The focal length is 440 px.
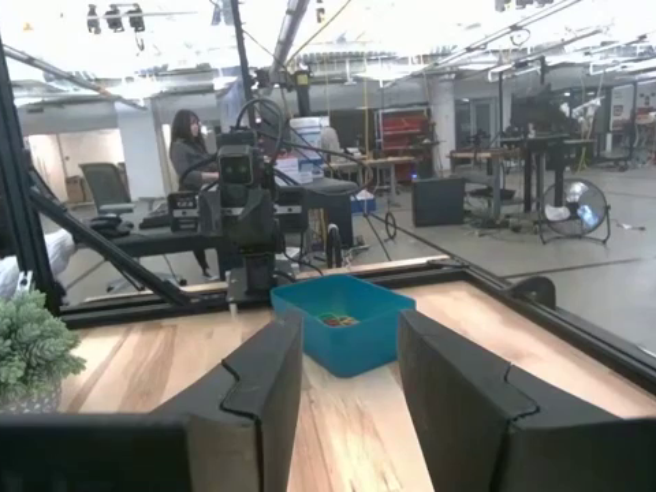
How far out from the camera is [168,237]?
1194 millimetres

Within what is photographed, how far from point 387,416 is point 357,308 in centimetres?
22.2

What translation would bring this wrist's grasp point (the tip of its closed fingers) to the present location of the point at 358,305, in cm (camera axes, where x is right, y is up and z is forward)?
(3.7, -6.6, 52.8)

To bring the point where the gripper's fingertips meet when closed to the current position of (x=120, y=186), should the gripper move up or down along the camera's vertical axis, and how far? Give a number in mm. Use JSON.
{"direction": "up", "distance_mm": 482}

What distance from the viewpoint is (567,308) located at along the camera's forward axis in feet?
9.314

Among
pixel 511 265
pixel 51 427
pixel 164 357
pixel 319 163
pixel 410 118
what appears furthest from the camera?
pixel 410 118

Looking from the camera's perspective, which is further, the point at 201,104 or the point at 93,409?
the point at 201,104

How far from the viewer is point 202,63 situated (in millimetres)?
4345

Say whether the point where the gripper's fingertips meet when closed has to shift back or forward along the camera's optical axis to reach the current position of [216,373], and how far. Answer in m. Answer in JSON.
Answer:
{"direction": "back", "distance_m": 0.039}

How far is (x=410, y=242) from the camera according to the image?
14.748 feet

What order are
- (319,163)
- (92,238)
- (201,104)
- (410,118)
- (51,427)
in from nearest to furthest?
(51,427), (92,238), (319,163), (201,104), (410,118)

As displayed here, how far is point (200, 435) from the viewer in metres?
0.036

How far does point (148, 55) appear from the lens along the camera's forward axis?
420.2 centimetres

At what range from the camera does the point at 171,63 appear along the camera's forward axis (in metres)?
4.271

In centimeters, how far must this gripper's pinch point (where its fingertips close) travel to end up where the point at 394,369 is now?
43.4

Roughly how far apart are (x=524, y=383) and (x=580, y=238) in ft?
15.715

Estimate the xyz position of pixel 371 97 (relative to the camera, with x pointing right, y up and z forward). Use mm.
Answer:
(465, 1619, 4871)

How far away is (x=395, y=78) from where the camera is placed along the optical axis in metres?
4.790

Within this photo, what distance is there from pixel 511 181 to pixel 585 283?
216.5 cm

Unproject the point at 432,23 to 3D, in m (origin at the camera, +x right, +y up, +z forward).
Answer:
(1.083, 2.310, 4.653)

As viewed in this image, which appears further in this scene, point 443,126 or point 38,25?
point 443,126

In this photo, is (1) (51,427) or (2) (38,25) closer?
(1) (51,427)

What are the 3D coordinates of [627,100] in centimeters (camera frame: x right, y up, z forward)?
(325.9, 158.4, 493.1)

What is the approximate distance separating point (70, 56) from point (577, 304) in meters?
4.668

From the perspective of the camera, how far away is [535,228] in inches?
181.24

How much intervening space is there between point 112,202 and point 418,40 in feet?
11.330

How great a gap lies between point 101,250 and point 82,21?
4.322 metres
